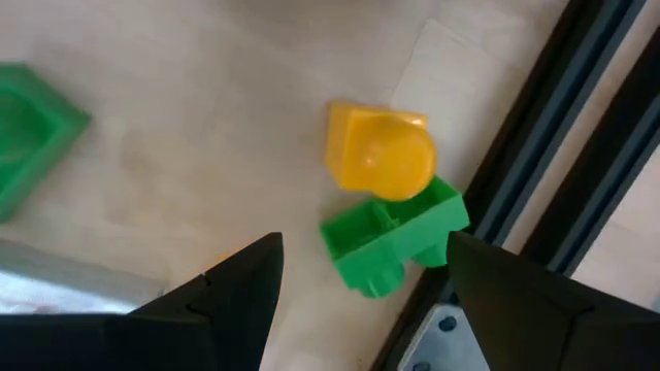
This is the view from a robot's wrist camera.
[request] gripper right or left of the green plastic block near <393, 239>?
[reply] left
[request] Is the yellow plastic block near <378, 153> offset from the gripper's forward axis by at most 0.04 m? Return a boolean.
[reply] true
[request] With the green plastic block near <393, 239> as the fixed target, is the yellow plastic block near <378, 153> moved down or up in the image?
[reply] down
